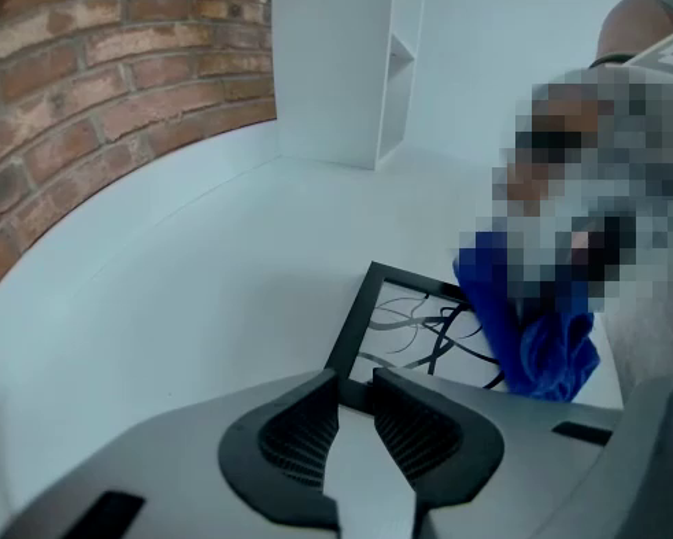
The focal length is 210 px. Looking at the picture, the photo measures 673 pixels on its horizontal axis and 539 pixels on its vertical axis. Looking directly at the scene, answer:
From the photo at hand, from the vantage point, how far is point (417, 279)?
16.6 centimetres

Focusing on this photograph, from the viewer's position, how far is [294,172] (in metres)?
0.351

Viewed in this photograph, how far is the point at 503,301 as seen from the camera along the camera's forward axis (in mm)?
113

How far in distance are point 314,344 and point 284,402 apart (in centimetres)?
6.4

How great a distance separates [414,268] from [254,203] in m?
0.224

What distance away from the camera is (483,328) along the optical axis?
5.20 inches

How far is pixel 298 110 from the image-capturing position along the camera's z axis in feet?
1.130

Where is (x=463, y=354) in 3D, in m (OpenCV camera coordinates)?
(0.088, 0.060, 0.123)

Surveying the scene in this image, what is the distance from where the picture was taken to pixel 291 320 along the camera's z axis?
14.7 cm

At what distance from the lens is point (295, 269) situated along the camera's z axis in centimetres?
18.2

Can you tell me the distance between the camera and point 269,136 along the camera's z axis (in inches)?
14.74

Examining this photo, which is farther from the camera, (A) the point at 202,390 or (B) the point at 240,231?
(B) the point at 240,231

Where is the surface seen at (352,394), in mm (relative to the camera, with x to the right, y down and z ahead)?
(9, 73, 109)

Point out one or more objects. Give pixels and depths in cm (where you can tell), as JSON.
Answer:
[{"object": "brick wall", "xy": [77, 99]}, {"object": "blue cloth", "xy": [529, 332], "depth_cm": 7.9}]

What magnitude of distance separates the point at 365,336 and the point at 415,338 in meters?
0.036

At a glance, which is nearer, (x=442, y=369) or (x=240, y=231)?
(x=442, y=369)

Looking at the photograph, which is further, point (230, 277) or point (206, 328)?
point (230, 277)

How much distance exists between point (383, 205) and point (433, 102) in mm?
423
